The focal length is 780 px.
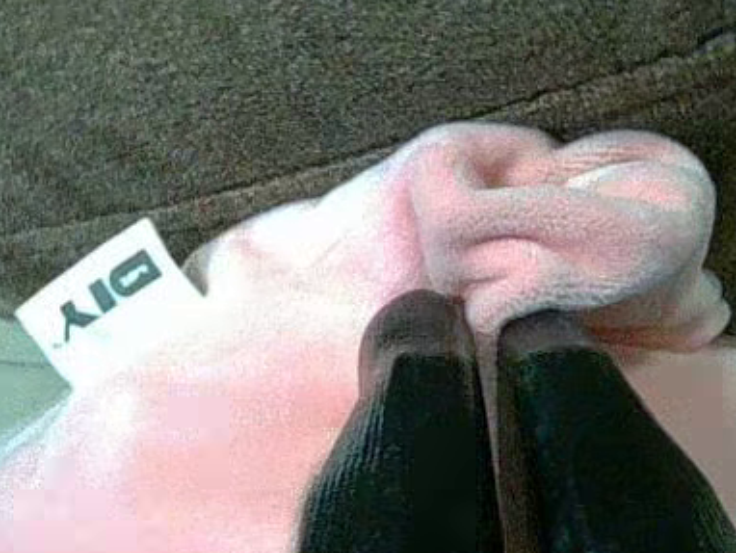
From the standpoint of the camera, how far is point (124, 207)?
0.135 metres

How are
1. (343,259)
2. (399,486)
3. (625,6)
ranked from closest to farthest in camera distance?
(399,486) → (625,6) → (343,259)

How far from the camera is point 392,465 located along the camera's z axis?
0.217 ft

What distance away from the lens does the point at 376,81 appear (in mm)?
102

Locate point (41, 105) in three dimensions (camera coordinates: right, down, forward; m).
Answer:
(-0.046, -0.024, 0.113)

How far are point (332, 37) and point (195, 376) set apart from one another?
0.055 metres

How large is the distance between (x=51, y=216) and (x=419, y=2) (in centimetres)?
8.3

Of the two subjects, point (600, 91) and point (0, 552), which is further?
point (0, 552)

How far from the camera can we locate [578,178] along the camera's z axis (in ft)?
0.325

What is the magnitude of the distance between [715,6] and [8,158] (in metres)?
0.102

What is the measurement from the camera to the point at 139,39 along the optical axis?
4.04 inches

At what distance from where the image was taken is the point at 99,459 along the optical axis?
0.388 feet

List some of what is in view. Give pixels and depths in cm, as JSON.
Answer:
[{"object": "small white fabric tag", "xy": [91, 301], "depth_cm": 12.9}]

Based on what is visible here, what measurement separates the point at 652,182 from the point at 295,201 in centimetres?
5.9

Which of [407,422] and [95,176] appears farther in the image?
[95,176]

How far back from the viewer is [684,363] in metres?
0.113

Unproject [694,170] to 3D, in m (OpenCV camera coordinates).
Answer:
(0.042, -0.013, 0.096)

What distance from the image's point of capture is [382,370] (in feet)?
0.263
